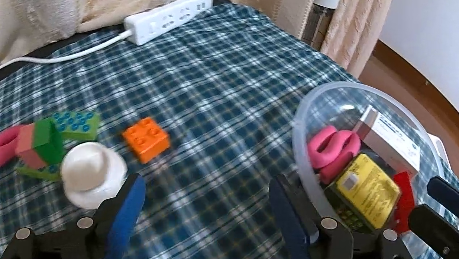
### Scanning the photo from top to bottom, which of the white power strip at x=145, y=26 or the orange brick at x=145, y=139 would you reach last?
The orange brick

### If a scanner read this picture from top to bottom, which of the orange brick at x=145, y=139 or the white power strip at x=145, y=26 would get scanned first?
The white power strip

### For someone facing the lens head-on, which arm, left or right, could reach the white power strip at x=145, y=26 without crossing their body?
Right

### If the white power strip at x=145, y=26 and the orange brick at x=145, y=139 swapped places, would the white power strip at x=145, y=26 look bigger to the camera afterward?
Yes

